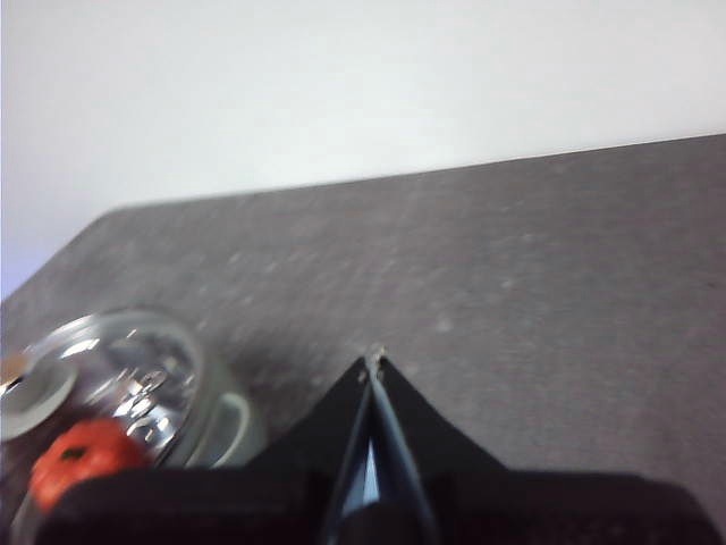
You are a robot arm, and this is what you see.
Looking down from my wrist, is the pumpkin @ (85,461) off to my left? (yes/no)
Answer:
yes
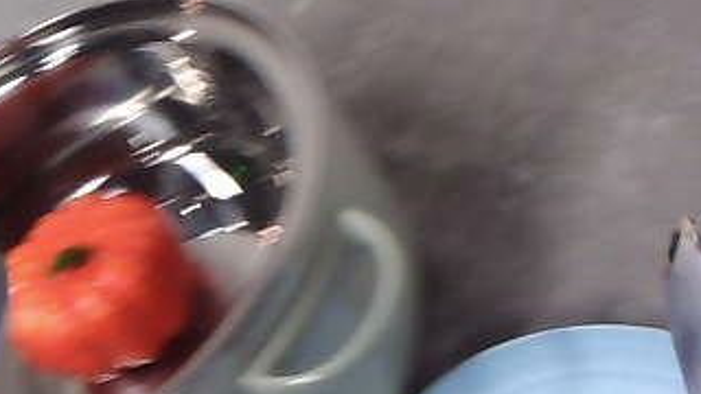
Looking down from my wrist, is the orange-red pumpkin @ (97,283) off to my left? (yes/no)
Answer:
yes
